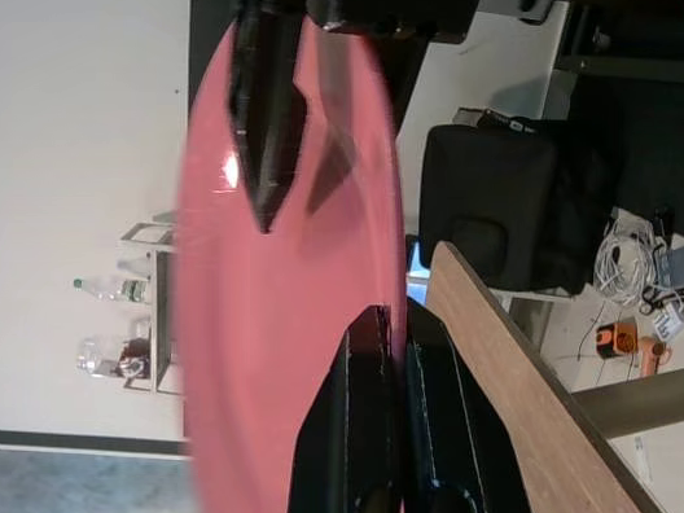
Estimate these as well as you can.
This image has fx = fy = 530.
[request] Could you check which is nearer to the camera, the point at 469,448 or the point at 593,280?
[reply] The point at 469,448.
